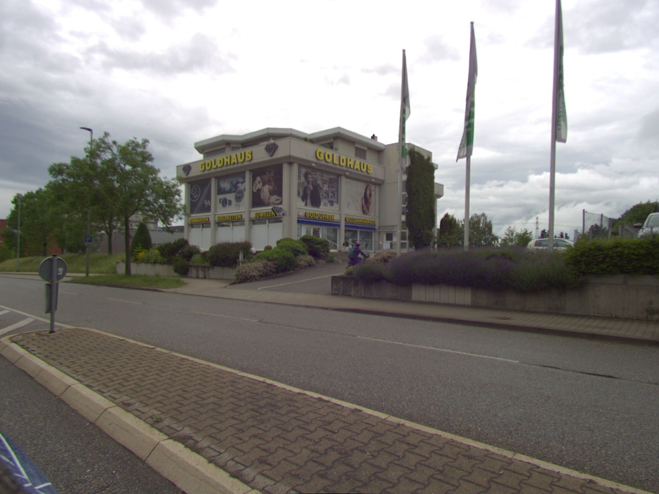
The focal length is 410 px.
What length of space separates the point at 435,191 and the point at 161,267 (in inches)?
1291

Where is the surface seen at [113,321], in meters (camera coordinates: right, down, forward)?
(-5.05, 1.70, 9.72)

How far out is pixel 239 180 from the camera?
37.5 metres

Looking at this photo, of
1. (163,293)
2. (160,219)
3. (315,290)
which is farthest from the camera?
(160,219)

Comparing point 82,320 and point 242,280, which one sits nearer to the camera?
point 82,320

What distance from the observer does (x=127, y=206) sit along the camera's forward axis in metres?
25.9

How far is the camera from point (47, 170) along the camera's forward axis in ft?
78.8

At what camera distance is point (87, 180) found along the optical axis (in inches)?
942

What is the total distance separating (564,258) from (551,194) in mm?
2212

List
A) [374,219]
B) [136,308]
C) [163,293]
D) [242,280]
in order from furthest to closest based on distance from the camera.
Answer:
[374,219] > [242,280] > [163,293] > [136,308]

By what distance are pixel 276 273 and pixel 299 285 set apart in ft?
15.0

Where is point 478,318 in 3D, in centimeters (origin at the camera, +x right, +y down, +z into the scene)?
(364, 168, 995)

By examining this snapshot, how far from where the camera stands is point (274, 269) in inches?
919

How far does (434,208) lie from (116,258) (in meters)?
35.3

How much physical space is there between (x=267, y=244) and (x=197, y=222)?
10518 millimetres

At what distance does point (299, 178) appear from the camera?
34.0 m

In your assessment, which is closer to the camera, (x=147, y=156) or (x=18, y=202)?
(x=147, y=156)

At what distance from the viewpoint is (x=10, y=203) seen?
6816 cm

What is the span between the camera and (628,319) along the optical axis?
9378mm

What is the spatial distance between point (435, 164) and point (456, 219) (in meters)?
9.72

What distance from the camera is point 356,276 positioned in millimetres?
14436

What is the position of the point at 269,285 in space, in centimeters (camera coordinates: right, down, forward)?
(-294, 186, 2048)

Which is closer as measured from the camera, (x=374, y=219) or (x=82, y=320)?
(x=82, y=320)
